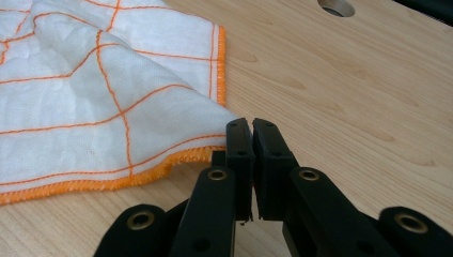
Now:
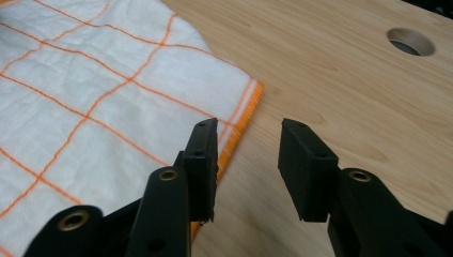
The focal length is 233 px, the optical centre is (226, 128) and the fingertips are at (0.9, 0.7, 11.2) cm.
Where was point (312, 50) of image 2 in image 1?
[253, 8]
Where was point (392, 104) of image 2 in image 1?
[314, 50]
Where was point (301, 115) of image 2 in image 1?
[239, 55]
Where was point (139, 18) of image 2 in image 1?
out of view
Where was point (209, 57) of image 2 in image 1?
[174, 12]
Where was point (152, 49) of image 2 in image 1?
[111, 13]
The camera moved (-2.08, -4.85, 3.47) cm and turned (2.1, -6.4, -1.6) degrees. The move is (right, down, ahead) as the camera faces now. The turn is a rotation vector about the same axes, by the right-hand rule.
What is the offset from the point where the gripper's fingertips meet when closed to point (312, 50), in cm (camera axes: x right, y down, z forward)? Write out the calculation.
Same point in image 1: (253, 8)
Lens distortion: small
Corrected for the turn = (253, 8) rotated by (-2.1, 6.4, 1.6) degrees = (282, 18)
Shift in y = 18 − 50 = -32 px
Pixels from centre = 18 − 128 = -110 px
Depth = (focal length × move down − pixels from centre × move ahead) / shift = (233 × (-4.85) − (-110) × 3.47) / (-32) = (-1130.05 − (-381.7)) / (-32) = -748.35 / (-32) = 23.4 cm
Right of the camera = (x − centre x) × depth / focal length = (312 − 226) × 23.4 / 233 = 8.6 cm
Down from the camera = (y − centre y) × depth / focal length = (50 − 128) × 23.4 / 233 = -7.8 cm
From the fingertips = (right, down, depth) − fingertips = (8.6, -7.8, 23.4) − (0.9, 0.7, 11.2) = (7.7, -8.5, 12.2) cm
Between the fingers? no
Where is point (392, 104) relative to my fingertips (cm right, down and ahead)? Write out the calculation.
Same point in image 1: (314, 50)
Lens distortion: small
Corrected for the turn = (314, 50) rotated by (-2.1, 6.4, 1.6) degrees = (346, 59)
Shift in x = 346 − 392 = -46 px
Pixels from centre = 346 − 226 = 120 px
Depth = (focal length × move right − pixels from centre × move ahead) / shift = (233 × (-2.08) − 120 × 3.47) / (-46) = (-484.64 − 416.4) / (-46) = -901.04 / (-46) = 19.6 cm
Right of the camera ≈ 14.2 cm
Down from the camera ≈ -2.0 cm
From the fingertips = (right, down, depth) − fingertips = (14.2, -2.0, 19.6) − (0.9, 0.7, 11.2) = (13.3, -2.7, 8.4) cm
Between the fingers? no
